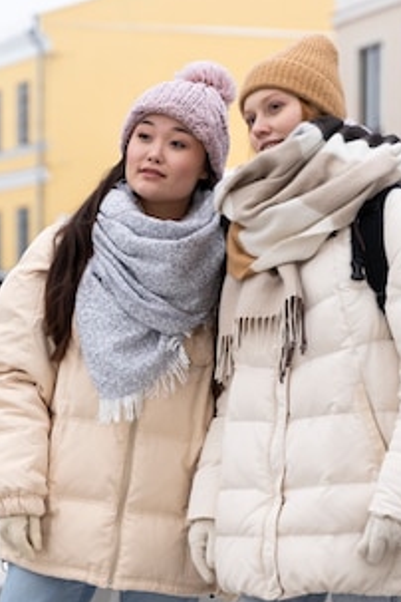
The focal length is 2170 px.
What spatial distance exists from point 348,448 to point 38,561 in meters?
0.76

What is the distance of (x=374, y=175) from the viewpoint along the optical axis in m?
4.28

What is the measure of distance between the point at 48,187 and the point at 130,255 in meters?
52.0

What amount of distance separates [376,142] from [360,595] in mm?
919

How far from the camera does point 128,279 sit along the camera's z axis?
14.9 feet

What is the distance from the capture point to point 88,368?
4.57m

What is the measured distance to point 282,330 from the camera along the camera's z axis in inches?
170

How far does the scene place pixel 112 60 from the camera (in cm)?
5400

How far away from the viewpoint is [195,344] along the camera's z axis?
4.63 metres

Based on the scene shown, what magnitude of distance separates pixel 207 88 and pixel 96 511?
93 cm

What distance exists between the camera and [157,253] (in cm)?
452

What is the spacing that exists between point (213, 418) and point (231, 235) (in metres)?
0.41

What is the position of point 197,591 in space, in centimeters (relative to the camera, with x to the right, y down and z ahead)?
(-1, 61, 456)

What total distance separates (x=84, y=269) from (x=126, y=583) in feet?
2.22

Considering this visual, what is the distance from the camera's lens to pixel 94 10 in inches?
2129

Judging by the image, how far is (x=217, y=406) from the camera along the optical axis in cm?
459

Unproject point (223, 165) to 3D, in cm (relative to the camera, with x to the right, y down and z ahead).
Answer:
(5, -29, 472)

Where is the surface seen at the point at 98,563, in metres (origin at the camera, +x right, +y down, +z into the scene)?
(-0.21, 0.55, 4.52)
